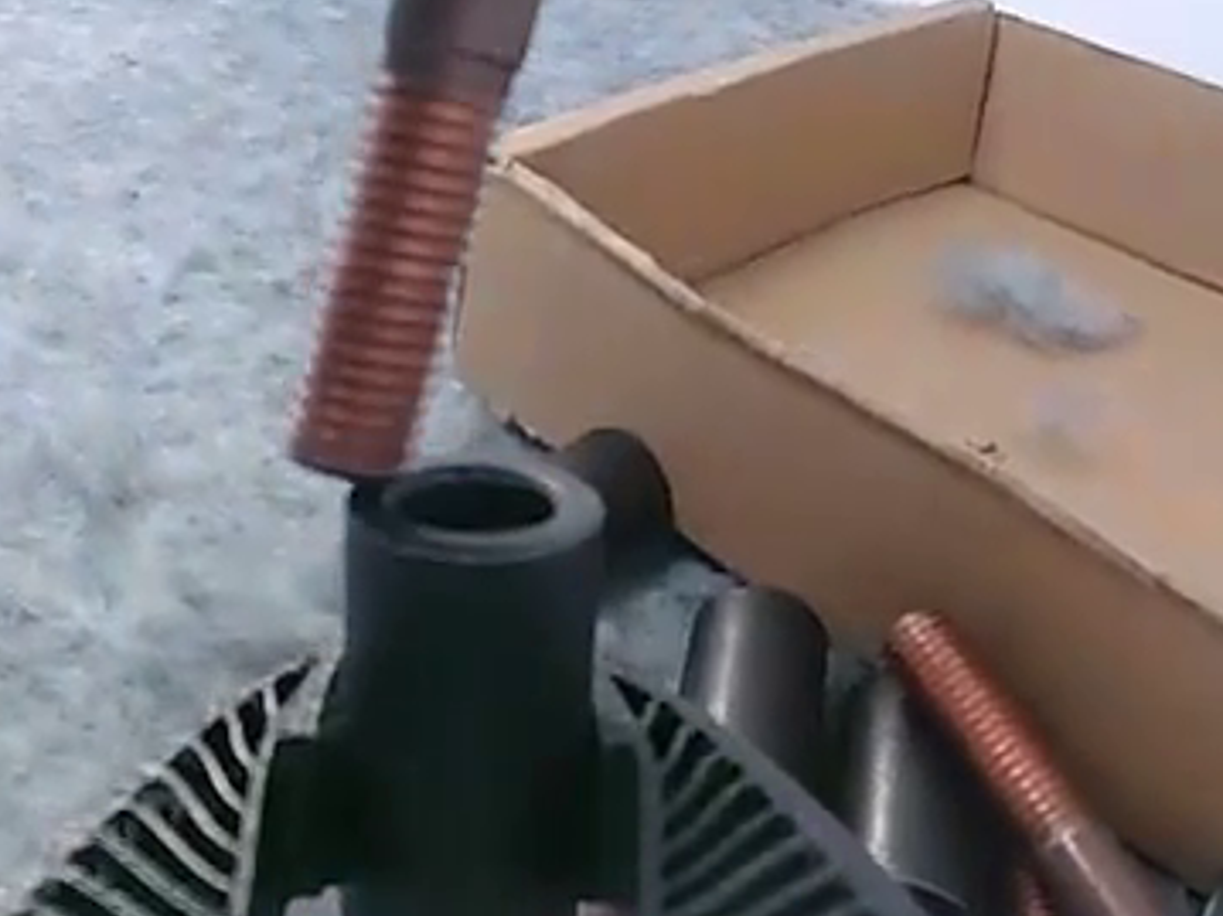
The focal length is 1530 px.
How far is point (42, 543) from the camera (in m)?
0.21
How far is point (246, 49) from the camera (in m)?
0.35
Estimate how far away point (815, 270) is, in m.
0.29
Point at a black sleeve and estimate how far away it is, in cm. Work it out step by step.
Pixel: (468, 618)
Endpoints: (318, 724), (597, 720)
Apparent size = sqrt((597 - 318)^2 + (724 - 720)^2) = 279 px
Actual size: about 2.0 cm
Depth = focal length * actual size / apparent size = 1530 * 2.0 / 279 = 11.0 cm
